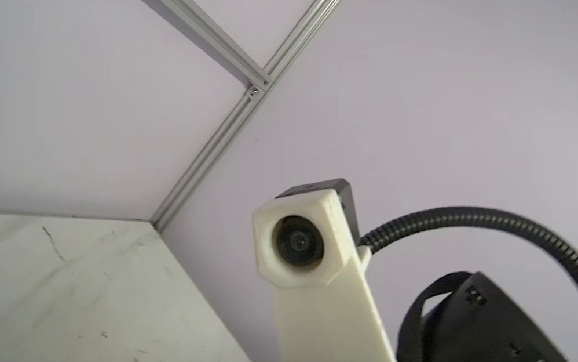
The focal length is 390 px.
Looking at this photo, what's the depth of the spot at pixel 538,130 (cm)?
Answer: About 69.3 cm.
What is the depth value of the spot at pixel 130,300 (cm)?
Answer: Looks like 60.6 cm.
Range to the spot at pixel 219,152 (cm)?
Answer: 85.6 cm.
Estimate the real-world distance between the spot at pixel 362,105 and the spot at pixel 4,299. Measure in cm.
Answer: Looks like 65.0 cm.
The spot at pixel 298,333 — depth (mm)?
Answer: Looks like 158 mm.
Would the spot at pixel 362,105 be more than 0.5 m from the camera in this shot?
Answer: Yes
